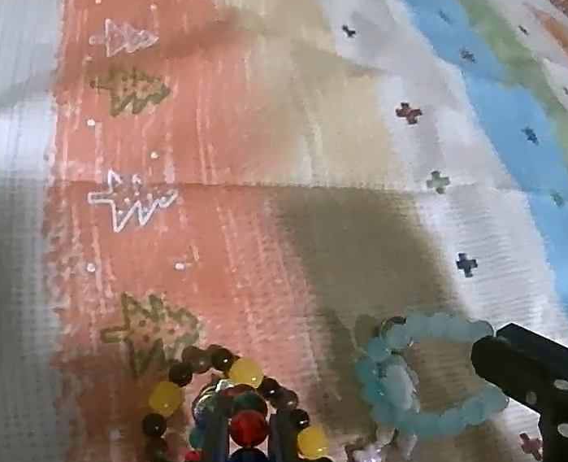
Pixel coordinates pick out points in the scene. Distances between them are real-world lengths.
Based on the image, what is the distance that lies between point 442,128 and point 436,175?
1.84 inches

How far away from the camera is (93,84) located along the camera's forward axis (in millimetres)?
240

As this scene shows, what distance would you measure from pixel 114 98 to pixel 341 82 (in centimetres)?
15.6

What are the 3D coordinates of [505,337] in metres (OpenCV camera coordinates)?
(0.089, 0.039, 0.183)

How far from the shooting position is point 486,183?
1.089 feet

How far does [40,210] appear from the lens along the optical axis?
8.24 inches

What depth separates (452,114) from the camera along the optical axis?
35.9 centimetres

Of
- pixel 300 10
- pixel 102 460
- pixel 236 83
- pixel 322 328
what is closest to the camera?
pixel 102 460

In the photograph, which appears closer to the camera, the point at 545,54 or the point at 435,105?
the point at 435,105

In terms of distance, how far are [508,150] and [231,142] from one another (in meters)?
0.23

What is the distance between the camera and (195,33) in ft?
1.02

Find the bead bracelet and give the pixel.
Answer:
(238, 412)

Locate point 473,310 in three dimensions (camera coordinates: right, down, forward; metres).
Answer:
(0.110, 0.043, 0.273)

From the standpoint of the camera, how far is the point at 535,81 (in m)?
0.49

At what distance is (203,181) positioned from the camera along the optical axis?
251 millimetres

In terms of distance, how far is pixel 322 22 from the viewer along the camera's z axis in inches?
15.24

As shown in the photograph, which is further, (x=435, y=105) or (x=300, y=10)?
(x=300, y=10)

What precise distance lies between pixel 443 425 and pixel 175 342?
0.367ft
